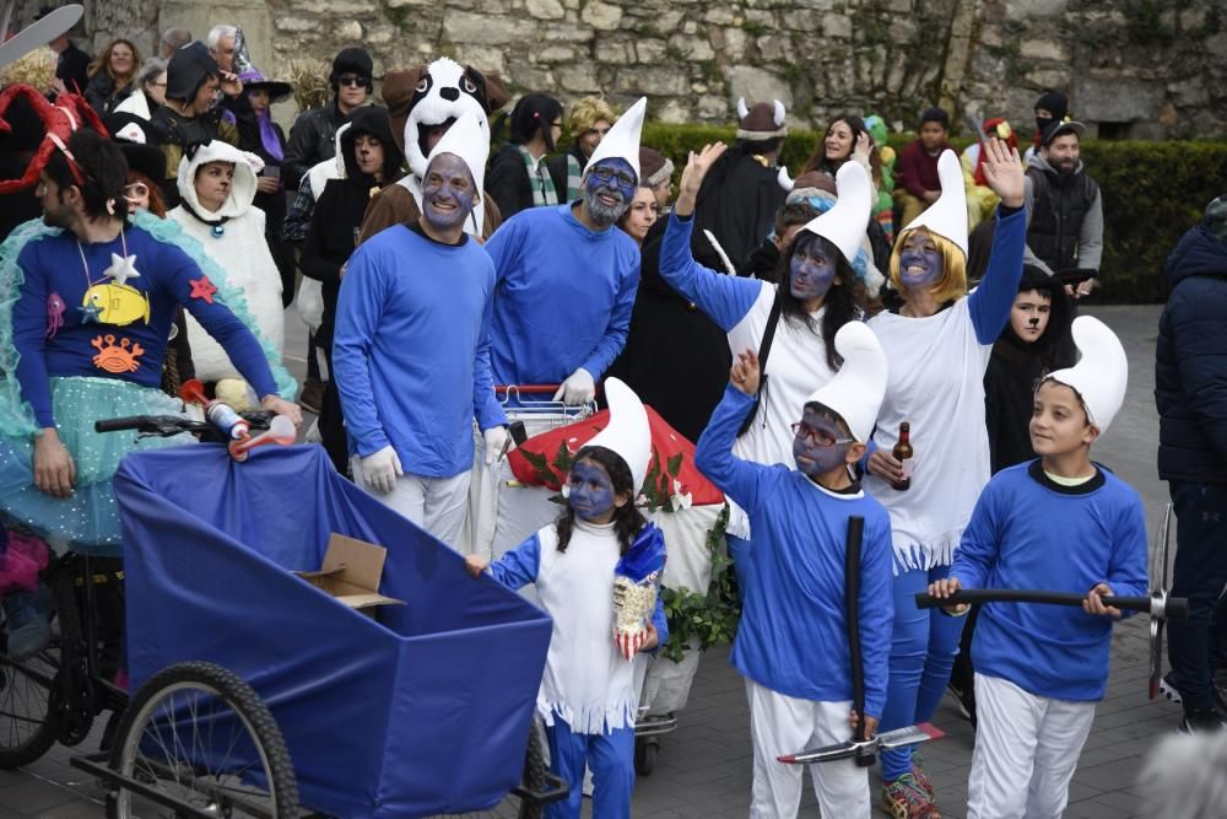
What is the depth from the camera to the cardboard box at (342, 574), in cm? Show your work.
Edges: (324, 554), (403, 603)
True size across the view ~ 25.5 cm
Size in pixels = sqrt((403 - 324)**2 + (603 - 554)**2) = 93 px
Focal length ~ 3450 px
Distance = focal length * true size / size in pixels = 3450 * 25.5 / 93 = 946.0 cm
